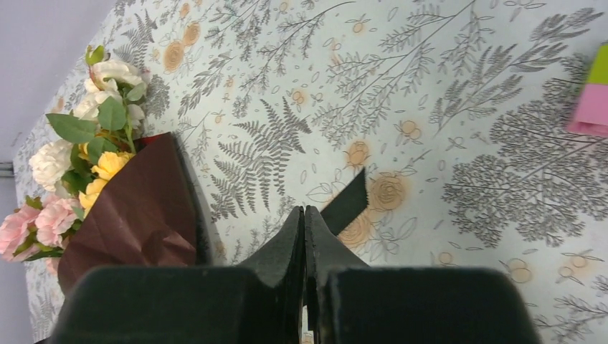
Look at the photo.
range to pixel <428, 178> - 22.3 cm
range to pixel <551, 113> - 18.6 cm
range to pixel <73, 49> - 54.3 cm
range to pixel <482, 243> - 20.3 cm
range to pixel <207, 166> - 35.0 cm
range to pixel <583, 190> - 17.7 cm
